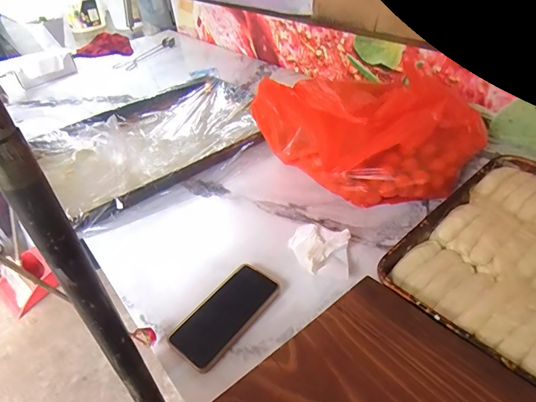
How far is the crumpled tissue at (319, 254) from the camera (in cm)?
60.4
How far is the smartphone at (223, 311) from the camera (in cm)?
53.9
